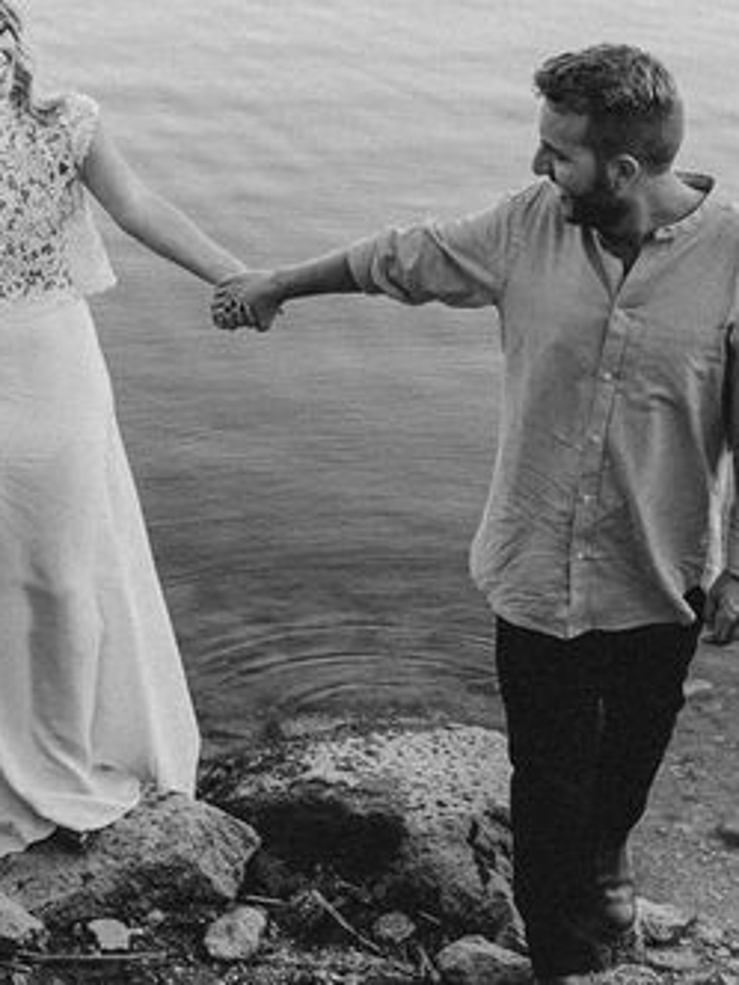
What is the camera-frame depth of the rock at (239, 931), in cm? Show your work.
Opposite edges: (203, 934), (266, 934)
Physical size parallel to the image plane ≈ 18.8 cm
Size in the image = 266 - 203 = 63 px
Focal length ≈ 2180 px
Distance = focal length * physical size / size in the image = 2180 * 18.8 / 63 = 650.5 cm
